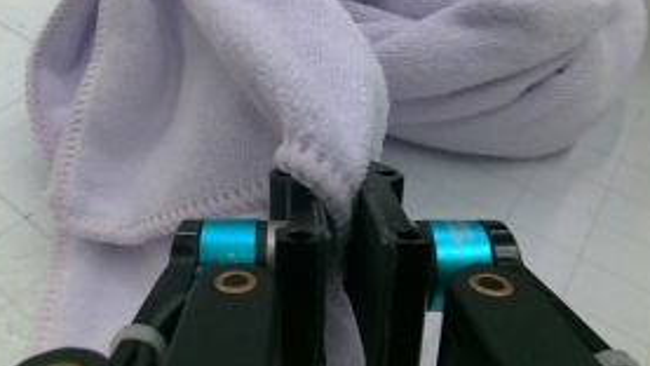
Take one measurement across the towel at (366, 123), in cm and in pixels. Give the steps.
Real span: about 19.3 cm
Opposite edges: (34, 123), (592, 123)
Span in pixels = 592 - 34 = 558 px
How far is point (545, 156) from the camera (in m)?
0.192
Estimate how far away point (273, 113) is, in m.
0.102
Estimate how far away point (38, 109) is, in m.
0.162
